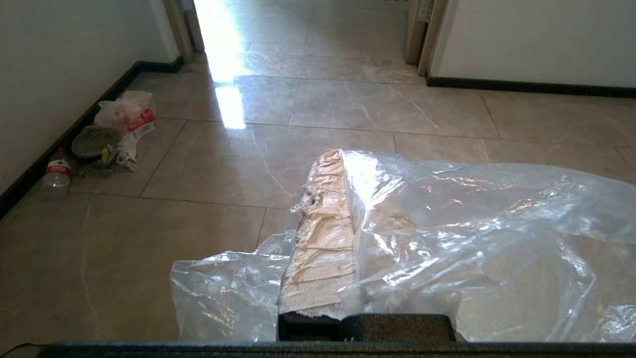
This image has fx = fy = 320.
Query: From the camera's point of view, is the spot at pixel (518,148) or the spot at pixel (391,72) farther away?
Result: The spot at pixel (391,72).
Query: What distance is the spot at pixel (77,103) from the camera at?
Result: Around 119 centimetres.
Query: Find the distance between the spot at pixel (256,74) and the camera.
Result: Around 155 centimetres.
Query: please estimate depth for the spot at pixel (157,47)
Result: Around 148 centimetres.
